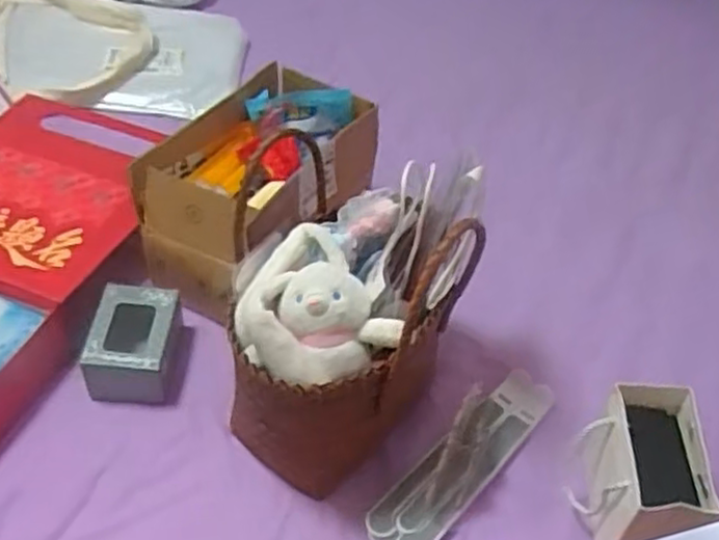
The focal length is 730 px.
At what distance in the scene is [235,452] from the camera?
77.3 cm

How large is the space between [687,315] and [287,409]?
1.880 ft

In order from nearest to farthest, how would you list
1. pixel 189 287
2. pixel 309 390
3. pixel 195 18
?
pixel 309 390 < pixel 189 287 < pixel 195 18

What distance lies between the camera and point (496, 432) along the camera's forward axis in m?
0.81

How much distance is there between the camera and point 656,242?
3.364ft

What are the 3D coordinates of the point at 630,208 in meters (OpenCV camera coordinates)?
(0.392, -0.090, 1.065)

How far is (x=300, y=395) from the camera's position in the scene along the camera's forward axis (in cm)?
61.0

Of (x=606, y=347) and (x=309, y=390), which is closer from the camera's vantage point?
(x=309, y=390)

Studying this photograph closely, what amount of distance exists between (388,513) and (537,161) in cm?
60.8

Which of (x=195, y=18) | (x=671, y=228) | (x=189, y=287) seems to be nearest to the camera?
(x=189, y=287)

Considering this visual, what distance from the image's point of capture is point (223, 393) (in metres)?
0.82

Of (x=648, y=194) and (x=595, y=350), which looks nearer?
(x=595, y=350)

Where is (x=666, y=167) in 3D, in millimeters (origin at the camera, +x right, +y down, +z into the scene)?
(466, -155, 1114)

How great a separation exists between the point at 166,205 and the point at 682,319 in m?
0.65

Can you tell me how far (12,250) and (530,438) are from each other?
625 mm

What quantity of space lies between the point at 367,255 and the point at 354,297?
11.6 cm

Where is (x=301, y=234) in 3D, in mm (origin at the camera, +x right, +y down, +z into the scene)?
(-52, -33, 667)

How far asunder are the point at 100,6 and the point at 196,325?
29.22 inches

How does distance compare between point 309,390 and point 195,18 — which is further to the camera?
point 195,18

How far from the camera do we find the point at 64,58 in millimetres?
1363

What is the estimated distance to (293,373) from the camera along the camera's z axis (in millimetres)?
623

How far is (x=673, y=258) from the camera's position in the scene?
1.00 meters

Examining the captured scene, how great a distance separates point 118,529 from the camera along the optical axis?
0.71 meters
